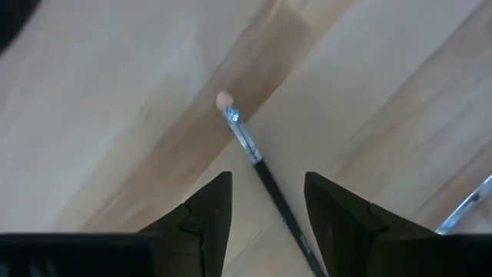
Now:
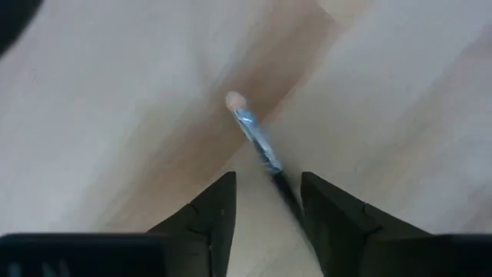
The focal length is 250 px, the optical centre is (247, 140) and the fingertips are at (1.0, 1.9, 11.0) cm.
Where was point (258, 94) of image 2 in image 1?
[245, 93]
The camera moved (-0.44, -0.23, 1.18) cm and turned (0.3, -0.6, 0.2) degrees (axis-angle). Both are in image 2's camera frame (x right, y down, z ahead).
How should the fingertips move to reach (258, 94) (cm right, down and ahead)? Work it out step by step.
Match in image 1: (245, 93)
Lens distortion: small
Corrected for the turn = (245, 93) rotated by (-0.3, 0.6, -0.2) degrees = (247, 94)
Shift in x = 247 − 258 = -11 px
Pixels from centre = 247 − 247 = 0 px
Depth = (focal length × move right − pixels from centre × move ahead) ÷ shift = (250 × (-0.44) − 0 × 1.18) ÷ (-11) = (-110 − 0) ÷ (-11) = -110 ÷ (-11) = 10.0 cm
Right of the camera = (x − centre x) × depth ÷ focal length = (258 − 247) × 10.0 ÷ 250 = 0.4 cm
Down from the camera = (y − centre y) × depth ÷ focal length = (94 − 140) × 10.0 ÷ 250 = -1.8 cm
From the fingertips = (right, down, depth) − fingertips = (0.4, -1.8, 10.0) − (1.0, 1.9, 11.0) = (-0.6, -3.7, -1.0) cm
Between the fingers? no
